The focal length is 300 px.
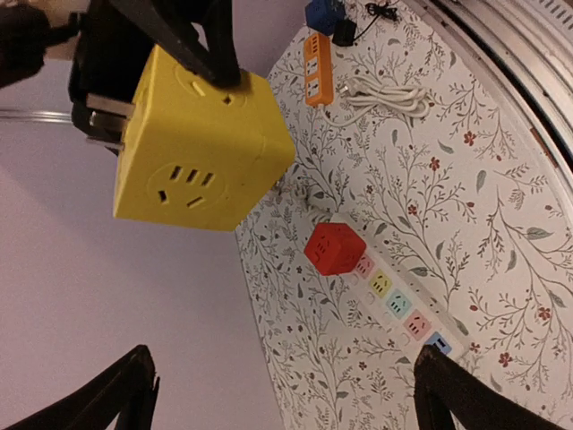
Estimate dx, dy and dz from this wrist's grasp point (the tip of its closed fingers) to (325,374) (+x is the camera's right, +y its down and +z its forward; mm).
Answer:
(82, 270, 449)

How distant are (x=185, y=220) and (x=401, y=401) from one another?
461 millimetres

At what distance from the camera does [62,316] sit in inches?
20.11

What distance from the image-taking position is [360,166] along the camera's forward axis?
0.499 m

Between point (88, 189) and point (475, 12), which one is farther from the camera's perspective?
point (88, 189)

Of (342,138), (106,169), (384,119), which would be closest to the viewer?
(384,119)

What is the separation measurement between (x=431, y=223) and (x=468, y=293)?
10.9cm

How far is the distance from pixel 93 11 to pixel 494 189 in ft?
1.361

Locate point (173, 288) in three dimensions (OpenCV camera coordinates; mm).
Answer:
(-268, 190, 691)

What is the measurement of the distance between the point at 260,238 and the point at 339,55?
464 mm

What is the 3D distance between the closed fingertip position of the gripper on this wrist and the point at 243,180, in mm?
71

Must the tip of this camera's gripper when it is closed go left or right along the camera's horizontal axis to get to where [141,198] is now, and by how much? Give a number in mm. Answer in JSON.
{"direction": "left", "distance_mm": 56}

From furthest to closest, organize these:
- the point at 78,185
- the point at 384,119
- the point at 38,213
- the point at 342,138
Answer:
1. the point at 78,185
2. the point at 38,213
3. the point at 342,138
4. the point at 384,119

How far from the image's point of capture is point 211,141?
0.098 m

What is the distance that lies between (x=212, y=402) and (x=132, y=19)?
72.5cm

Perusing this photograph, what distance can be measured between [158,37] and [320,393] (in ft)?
2.113

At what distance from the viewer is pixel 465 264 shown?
34.3 cm

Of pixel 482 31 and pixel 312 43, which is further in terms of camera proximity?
pixel 312 43

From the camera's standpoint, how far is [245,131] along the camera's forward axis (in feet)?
0.344

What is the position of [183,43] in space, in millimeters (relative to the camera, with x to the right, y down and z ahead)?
(-39, -65, 102)

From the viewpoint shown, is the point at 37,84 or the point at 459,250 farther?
the point at 37,84

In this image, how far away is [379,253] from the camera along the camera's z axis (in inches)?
17.04

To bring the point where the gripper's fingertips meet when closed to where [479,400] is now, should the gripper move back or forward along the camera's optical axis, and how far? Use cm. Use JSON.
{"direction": "back", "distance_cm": 3.7}

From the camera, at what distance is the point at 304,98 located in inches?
24.72

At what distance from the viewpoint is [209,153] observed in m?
0.102

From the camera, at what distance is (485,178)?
12.72 inches

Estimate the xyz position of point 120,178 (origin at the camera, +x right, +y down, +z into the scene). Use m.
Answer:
(-0.067, -0.013, 0.113)
